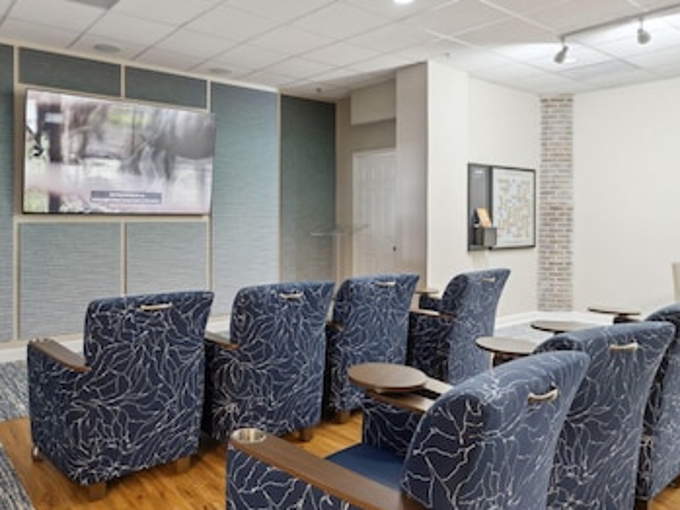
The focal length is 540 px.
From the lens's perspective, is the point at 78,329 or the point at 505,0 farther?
the point at 78,329

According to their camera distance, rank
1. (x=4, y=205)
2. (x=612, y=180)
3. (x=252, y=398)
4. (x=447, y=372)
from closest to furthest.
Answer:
(x=252, y=398) → (x=447, y=372) → (x=4, y=205) → (x=612, y=180)

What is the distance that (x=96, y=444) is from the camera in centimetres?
232

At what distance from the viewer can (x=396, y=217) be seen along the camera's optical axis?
6468mm

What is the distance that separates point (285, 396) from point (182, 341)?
0.71 meters

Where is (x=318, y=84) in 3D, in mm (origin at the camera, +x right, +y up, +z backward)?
(-296, 2097, -6539)

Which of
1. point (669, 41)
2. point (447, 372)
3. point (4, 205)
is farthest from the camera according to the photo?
point (669, 41)

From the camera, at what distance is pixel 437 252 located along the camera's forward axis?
19.9ft

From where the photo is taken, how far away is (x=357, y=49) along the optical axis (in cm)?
523

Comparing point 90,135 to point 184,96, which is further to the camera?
point 184,96

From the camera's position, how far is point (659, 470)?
265cm

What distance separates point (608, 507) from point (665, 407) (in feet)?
2.18

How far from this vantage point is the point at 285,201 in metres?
6.97

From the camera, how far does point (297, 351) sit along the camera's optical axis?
2.91 meters

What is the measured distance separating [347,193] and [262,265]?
1733 millimetres

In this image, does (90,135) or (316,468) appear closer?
(316,468)

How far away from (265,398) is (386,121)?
4.93m

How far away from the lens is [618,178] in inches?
281

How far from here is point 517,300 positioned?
7346mm

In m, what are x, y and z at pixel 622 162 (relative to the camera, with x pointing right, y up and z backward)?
(3.36, 1.15, -7.09)

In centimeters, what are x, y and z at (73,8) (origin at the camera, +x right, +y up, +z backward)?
(-208, 192, -385)

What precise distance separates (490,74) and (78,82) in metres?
4.50

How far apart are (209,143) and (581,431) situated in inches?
189
